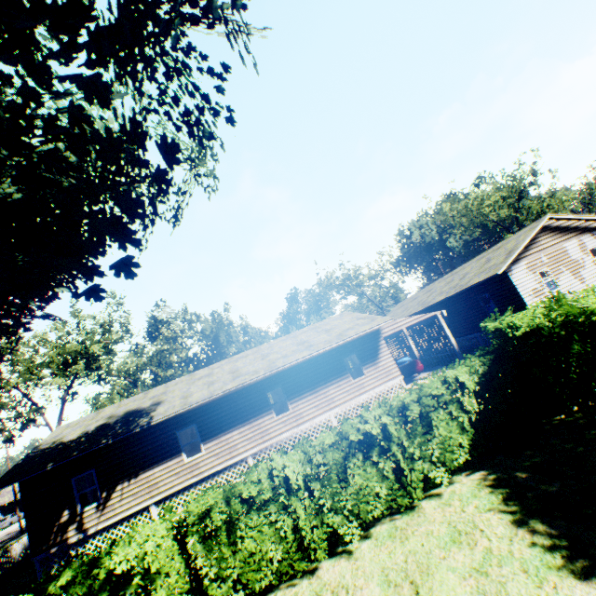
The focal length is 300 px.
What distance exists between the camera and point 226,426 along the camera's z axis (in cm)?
1612

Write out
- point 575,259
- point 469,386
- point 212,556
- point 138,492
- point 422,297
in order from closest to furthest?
point 212,556, point 469,386, point 138,492, point 575,259, point 422,297

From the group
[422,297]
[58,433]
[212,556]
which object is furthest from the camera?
[422,297]

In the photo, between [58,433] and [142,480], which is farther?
[58,433]

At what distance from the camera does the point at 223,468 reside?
1559 cm

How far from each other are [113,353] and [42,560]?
23777 millimetres

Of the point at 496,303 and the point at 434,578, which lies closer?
the point at 434,578

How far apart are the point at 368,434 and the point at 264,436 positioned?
35.2ft

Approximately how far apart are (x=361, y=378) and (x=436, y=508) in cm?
1161

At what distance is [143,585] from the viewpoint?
18.8 ft

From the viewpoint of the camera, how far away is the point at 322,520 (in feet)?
22.0

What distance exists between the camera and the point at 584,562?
4078 millimetres

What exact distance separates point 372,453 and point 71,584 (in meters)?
6.58

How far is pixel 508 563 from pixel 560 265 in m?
21.9

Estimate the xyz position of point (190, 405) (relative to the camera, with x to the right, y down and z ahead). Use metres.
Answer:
(-5.40, 5.40, 14.97)

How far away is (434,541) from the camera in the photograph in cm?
563

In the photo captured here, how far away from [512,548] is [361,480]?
2807 mm

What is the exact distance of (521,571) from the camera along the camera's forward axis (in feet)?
14.3

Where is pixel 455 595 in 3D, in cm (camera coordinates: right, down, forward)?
(234, 441, 441)

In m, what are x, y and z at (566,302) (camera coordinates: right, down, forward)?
(5.53, 0.09, 6.13)

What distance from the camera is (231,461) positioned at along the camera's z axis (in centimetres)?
1558

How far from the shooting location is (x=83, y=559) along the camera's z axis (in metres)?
6.00

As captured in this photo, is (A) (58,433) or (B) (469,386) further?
(A) (58,433)
